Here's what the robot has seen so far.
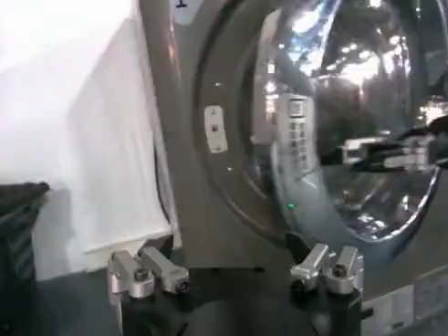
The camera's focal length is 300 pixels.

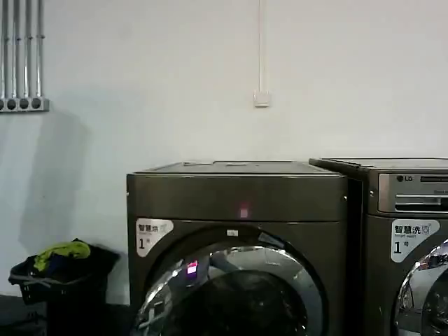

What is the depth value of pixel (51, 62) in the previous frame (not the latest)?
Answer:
104.4 centimeters
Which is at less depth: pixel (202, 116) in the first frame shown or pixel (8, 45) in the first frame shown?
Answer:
pixel (202, 116) in the first frame shown
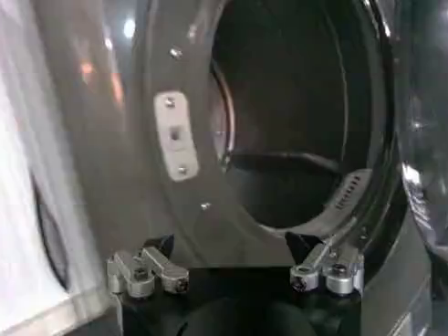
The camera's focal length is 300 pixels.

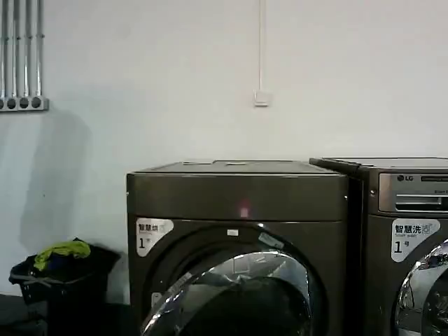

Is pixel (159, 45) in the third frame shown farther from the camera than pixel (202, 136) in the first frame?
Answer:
no
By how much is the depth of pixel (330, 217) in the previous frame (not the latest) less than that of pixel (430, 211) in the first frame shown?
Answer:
20.2 centimeters
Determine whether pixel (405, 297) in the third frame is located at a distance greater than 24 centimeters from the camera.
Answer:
yes
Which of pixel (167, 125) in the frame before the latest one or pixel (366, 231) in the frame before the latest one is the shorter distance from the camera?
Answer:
pixel (167, 125) in the frame before the latest one
